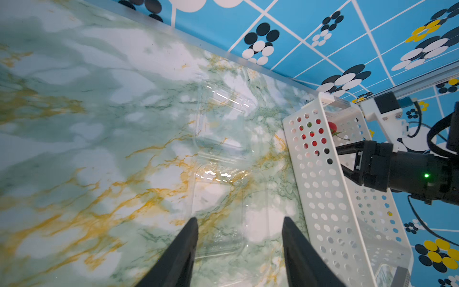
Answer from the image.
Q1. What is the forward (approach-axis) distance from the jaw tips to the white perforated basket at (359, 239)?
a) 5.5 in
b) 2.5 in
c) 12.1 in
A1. b

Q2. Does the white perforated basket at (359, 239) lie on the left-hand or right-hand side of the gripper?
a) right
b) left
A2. a

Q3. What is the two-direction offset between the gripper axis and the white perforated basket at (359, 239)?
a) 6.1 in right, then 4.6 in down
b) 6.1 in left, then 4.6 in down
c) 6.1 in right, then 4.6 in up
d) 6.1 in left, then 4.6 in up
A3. a

